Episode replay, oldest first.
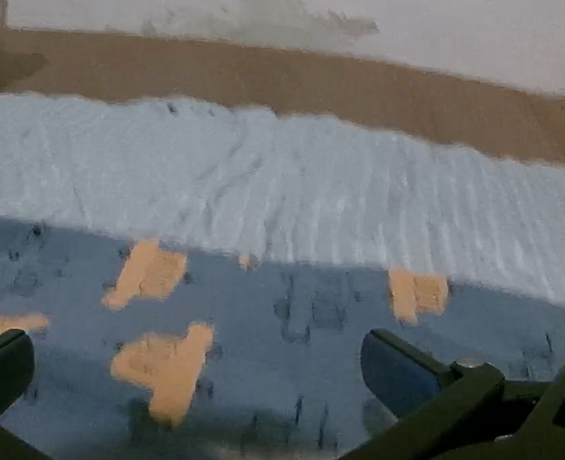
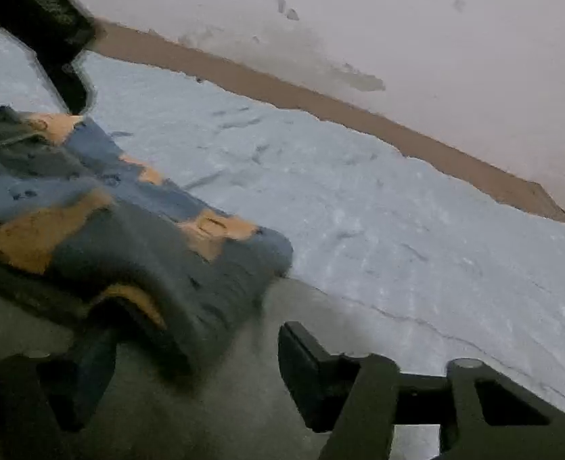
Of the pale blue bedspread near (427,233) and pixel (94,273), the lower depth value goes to pixel (94,273).
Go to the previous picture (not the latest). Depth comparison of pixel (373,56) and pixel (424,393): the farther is pixel (373,56).
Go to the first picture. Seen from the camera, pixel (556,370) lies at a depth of 28.0cm.
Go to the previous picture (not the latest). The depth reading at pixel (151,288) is 32.6cm.
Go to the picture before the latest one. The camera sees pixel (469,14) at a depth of 119.5cm.
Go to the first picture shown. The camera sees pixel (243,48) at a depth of 124.3cm.
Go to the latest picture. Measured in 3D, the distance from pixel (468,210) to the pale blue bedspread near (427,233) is 14.9cm.
